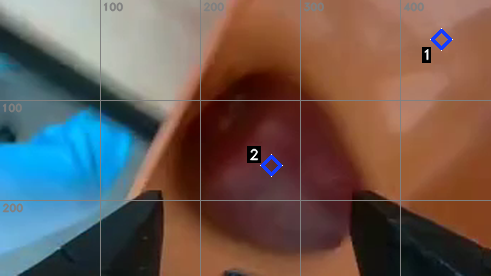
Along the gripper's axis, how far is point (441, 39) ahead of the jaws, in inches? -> ~3.5 in
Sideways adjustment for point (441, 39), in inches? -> 3.0 in to the right
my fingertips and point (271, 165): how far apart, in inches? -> ~2.3 in
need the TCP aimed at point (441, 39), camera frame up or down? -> Up
